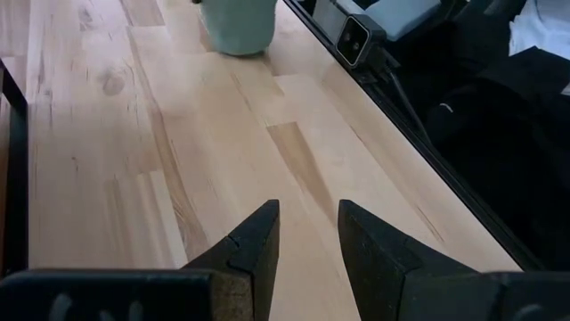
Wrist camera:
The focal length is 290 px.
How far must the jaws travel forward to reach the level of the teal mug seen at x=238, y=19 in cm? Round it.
21 cm.
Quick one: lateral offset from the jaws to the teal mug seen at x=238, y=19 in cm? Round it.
Left by 6 cm.
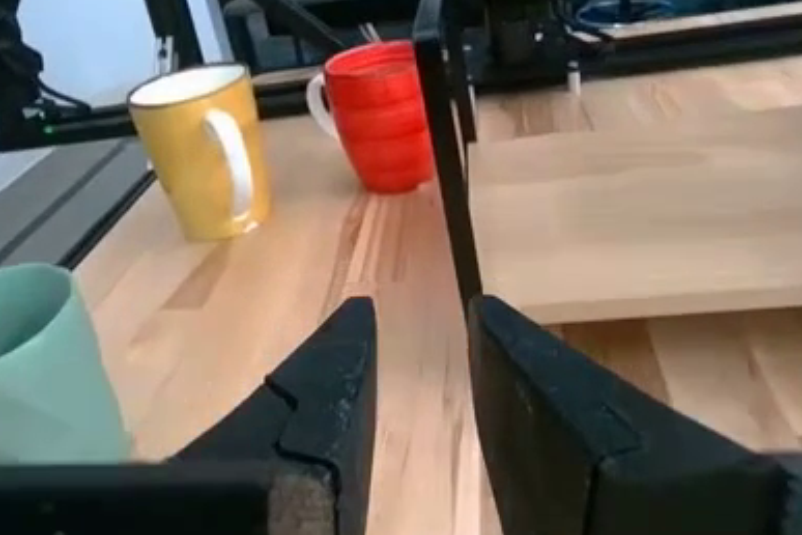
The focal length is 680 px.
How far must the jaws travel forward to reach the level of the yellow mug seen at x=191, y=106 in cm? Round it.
36 cm.
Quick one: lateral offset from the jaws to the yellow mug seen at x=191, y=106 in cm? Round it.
Left by 13 cm.
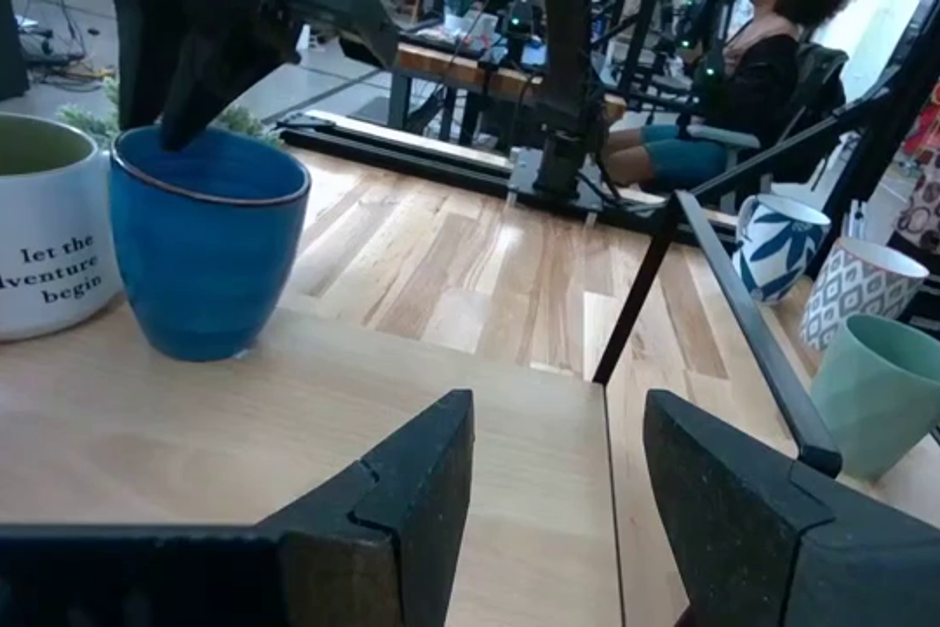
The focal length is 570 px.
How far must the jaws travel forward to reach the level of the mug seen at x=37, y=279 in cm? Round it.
16 cm.
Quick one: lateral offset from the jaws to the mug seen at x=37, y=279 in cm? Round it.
Left by 24 cm.
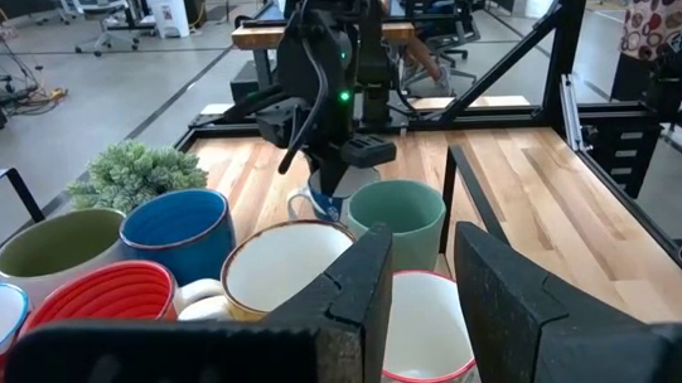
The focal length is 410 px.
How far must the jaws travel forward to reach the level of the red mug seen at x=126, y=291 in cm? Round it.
15 cm.
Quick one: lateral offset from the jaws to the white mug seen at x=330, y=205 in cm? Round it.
Left by 8 cm.
